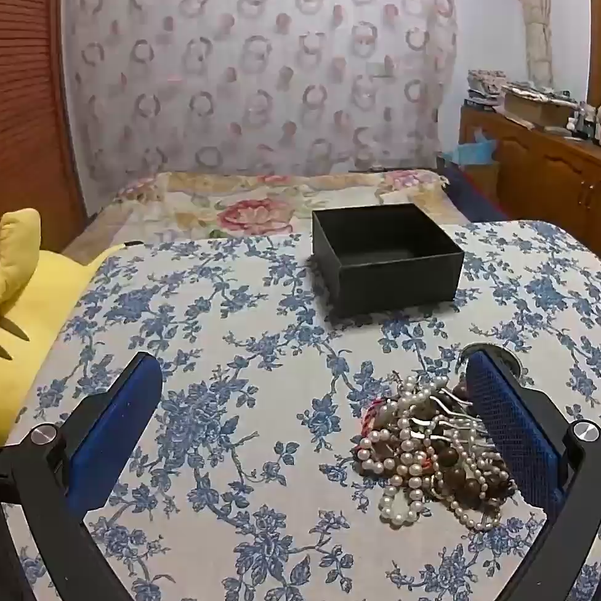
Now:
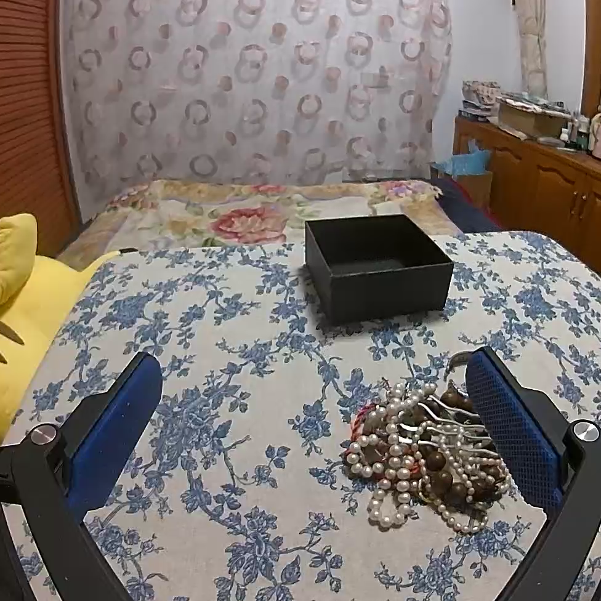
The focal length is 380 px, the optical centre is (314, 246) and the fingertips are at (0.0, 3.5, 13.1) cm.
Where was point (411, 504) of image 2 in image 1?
[423, 500]
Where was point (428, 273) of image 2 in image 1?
[437, 263]
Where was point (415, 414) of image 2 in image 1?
[427, 408]
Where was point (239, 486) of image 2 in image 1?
[247, 484]
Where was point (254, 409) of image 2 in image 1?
[262, 404]
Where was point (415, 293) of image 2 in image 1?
[425, 284]
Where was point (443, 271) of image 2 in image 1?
[453, 261]
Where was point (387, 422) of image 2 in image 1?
[399, 417]
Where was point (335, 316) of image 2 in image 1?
[344, 308]
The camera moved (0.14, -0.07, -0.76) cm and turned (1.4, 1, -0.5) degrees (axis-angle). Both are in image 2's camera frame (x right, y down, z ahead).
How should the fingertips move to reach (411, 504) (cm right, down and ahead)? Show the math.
Same point in image 1: (423, 500)
Lens distortion: too large to triangulate
Depth by eye ≈ 19.5 cm
Right of the camera ≈ 6.1 cm
Down from the camera ≈ 16.4 cm
Offset = (right, down, depth) - fingertips = (6.1, 16.4, 19.5) - (0.0, 3.5, 13.1) = (6.1, 12.9, 6.4) cm
Between the fingers? no
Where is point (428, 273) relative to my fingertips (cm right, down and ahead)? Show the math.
Same point in image 1: (437, 263)
Lens distortion: small
Corrected for the turn = (437, 263) rotated by (-1.4, -1, 0.5) degrees = (430, 273)
Parallax in x = 430 - 428 = 2 px, too small to triangulate
Depth by eye ≈ 35.4 cm
Right of the camera ≈ 10.9 cm
Down from the camera ≈ 2.6 cm
Offset = (right, down, depth) - fingertips = (10.9, 2.6, 35.4) - (0.0, 3.5, 13.1) = (10.9, -0.9, 22.3) cm
Between the fingers? no
